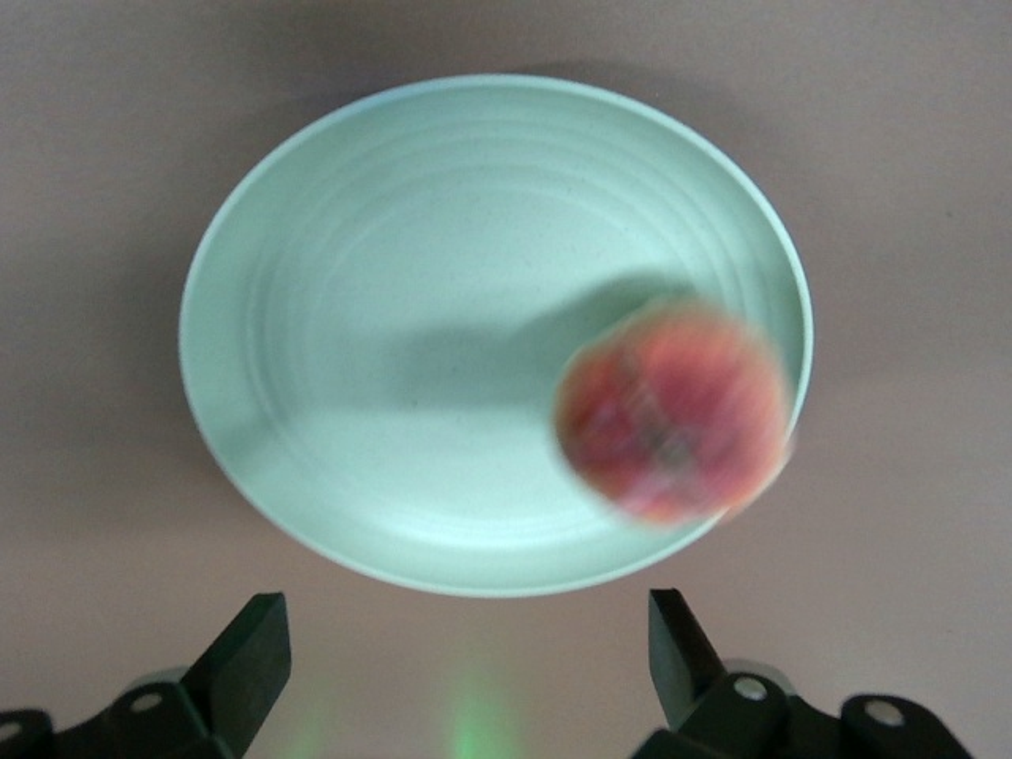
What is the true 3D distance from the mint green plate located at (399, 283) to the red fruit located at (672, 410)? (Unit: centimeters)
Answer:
A string stretched from the mint green plate located at (399, 283) to the red fruit located at (672, 410) would measure 10.5 centimeters.
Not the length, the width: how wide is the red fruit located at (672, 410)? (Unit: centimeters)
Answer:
The width across the red fruit located at (672, 410) works out to 8.2 centimeters.
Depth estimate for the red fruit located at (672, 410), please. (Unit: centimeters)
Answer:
The red fruit located at (672, 410) has a depth from the camera of 20.4 centimeters.
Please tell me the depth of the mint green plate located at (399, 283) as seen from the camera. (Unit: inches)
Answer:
Along the camera's viewing axis, the mint green plate located at (399, 283) is 8.6 inches out.
